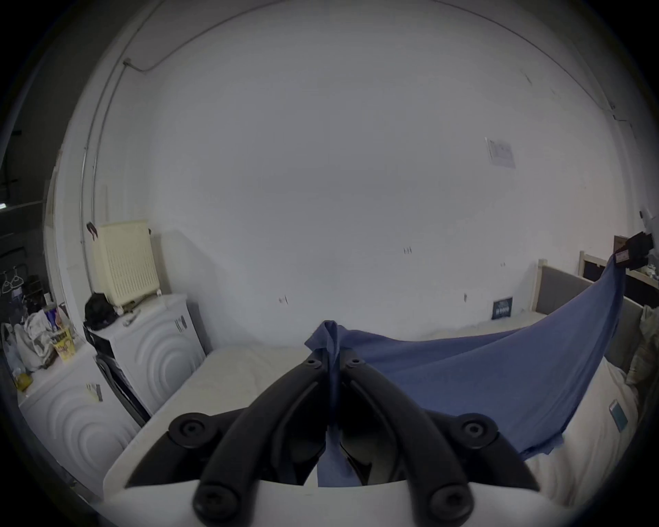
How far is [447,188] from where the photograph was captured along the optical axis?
799 mm

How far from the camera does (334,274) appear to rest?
0.94 metres

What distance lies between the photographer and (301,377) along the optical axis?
77 millimetres

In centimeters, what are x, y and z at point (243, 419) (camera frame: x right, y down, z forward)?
(-2.8, 5.1, 4.7)

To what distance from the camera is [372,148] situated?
80.1 centimetres

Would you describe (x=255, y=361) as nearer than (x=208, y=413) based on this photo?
No

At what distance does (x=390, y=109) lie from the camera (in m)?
0.74

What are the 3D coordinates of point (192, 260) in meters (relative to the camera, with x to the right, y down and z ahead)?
(-0.860, -0.022, 1.028)

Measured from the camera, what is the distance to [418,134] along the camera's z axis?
2.485ft

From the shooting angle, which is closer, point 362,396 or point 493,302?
point 362,396

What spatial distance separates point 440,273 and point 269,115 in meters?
1.20

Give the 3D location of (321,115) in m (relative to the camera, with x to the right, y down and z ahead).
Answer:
(-0.043, -0.732, 0.785)

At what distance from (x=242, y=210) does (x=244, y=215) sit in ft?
0.11

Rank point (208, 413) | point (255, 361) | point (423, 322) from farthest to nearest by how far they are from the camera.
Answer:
point (423, 322) → point (255, 361) → point (208, 413)

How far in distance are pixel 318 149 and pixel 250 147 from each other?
1.207ft

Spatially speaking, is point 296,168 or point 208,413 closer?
point 208,413

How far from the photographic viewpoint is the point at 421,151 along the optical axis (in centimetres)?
77.7

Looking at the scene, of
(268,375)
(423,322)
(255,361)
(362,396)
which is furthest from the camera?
(423,322)

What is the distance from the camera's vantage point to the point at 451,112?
0.70 m

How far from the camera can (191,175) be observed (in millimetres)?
914

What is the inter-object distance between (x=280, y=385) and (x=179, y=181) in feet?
4.57

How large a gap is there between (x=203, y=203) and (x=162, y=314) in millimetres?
657

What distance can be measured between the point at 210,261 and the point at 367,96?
1.25 metres
